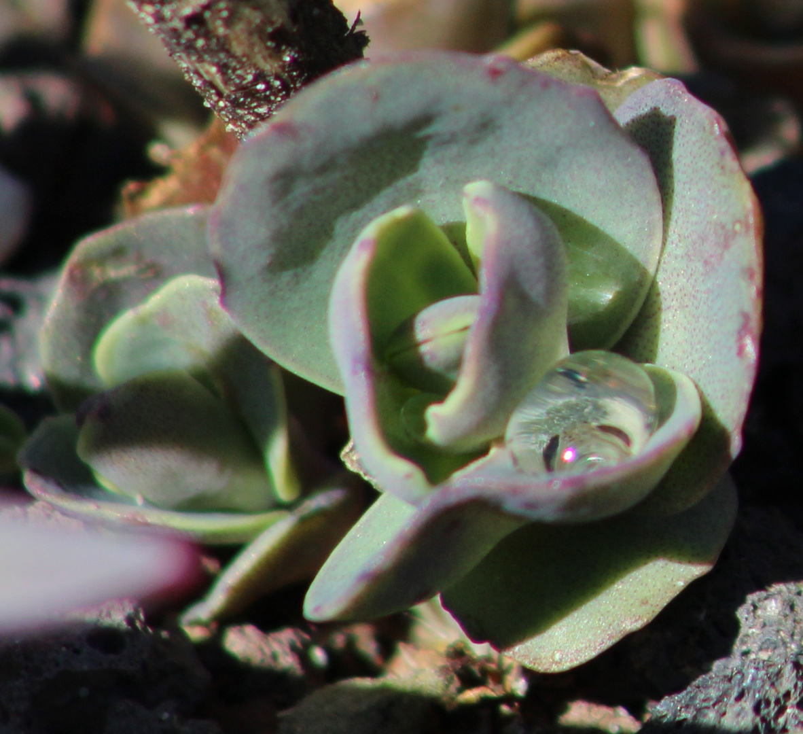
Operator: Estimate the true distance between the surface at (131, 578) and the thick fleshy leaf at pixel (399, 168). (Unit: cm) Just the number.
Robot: 2.1
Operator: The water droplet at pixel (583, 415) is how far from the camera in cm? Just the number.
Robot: 3.7
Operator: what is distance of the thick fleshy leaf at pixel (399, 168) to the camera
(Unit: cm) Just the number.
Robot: 3.8
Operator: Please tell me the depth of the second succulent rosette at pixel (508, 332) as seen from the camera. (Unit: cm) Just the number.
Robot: 3.6
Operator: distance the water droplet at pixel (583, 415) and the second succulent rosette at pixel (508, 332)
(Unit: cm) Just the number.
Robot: 0.4
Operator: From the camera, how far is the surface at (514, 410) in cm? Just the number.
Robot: 3.8
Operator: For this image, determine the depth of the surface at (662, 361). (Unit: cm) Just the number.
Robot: 4.0
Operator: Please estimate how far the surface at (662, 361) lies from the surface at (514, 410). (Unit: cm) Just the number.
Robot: 0.6
